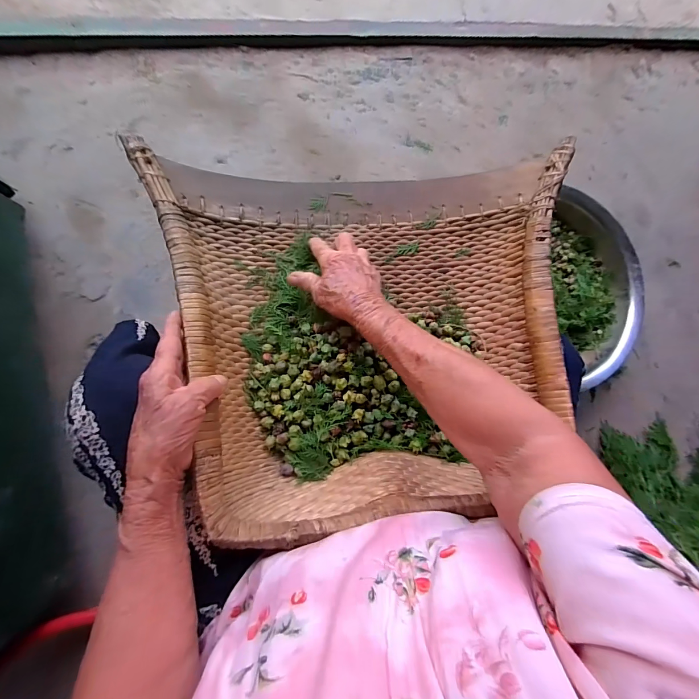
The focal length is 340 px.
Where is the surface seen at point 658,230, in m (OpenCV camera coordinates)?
(0.864, -0.331, 0.949)

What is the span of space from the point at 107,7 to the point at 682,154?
4.808ft

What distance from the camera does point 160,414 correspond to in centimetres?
27.6

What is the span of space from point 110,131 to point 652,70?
141.6 cm

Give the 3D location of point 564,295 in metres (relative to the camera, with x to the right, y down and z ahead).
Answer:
(0.492, -0.123, 0.777)

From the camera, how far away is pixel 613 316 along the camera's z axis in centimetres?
78.4

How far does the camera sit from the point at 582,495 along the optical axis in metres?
0.215

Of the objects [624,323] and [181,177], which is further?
[624,323]

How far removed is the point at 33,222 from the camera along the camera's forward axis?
0.711 metres

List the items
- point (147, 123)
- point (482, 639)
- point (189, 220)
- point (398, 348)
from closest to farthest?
point (482, 639)
point (398, 348)
point (189, 220)
point (147, 123)

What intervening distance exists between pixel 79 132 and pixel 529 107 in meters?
1.086

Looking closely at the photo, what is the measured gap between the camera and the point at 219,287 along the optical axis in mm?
412

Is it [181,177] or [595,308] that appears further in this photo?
[595,308]

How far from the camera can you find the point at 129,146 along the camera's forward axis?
1.213 ft

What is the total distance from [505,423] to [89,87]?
1043mm

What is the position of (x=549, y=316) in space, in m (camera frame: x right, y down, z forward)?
(0.225, -0.037, 0.383)

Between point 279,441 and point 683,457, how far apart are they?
44.02 inches

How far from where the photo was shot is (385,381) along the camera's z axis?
421 mm

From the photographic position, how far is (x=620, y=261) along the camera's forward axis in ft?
2.522

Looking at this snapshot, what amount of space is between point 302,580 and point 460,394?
19.8cm

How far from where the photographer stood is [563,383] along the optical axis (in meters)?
0.360

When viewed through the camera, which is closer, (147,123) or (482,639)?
(482,639)

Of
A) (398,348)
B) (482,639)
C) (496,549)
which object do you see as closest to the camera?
(482,639)
